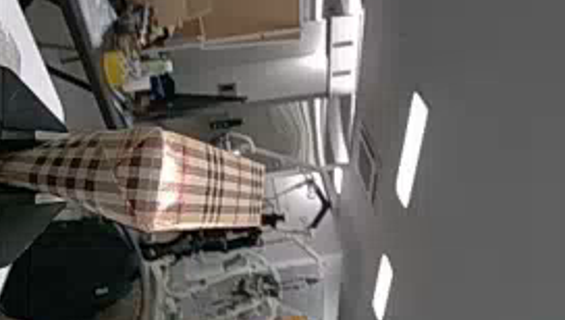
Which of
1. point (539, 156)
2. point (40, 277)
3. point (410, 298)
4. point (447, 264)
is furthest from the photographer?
point (410, 298)

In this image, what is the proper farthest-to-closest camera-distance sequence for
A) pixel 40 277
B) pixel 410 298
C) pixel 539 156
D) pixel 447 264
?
pixel 410 298
pixel 447 264
pixel 539 156
pixel 40 277

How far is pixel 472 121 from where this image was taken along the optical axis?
10.386 feet

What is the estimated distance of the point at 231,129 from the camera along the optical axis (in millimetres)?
5106

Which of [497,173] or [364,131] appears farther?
[364,131]

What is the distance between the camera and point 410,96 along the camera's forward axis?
4.18m

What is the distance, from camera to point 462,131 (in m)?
3.32

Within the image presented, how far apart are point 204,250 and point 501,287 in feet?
6.83

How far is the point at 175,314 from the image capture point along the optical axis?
5268mm

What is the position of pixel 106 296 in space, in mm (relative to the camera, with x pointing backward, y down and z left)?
(-1280, 400, 515)

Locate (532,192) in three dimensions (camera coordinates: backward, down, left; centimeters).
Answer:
(-261.5, 18.1, -138.8)

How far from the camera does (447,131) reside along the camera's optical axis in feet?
11.70

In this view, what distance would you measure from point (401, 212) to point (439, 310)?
1.04 metres

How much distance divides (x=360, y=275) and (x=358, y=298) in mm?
637

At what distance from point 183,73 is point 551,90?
444.2cm

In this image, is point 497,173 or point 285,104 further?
point 285,104

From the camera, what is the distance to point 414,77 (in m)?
4.06

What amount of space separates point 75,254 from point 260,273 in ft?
10.06

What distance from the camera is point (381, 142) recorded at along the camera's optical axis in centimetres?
515.3

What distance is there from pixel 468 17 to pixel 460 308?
7.509ft

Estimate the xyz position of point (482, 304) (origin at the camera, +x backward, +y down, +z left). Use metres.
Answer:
(-3.374, 1.052, -1.449)

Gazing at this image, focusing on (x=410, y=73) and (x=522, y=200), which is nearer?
(x=522, y=200)

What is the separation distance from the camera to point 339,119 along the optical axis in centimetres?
628.5
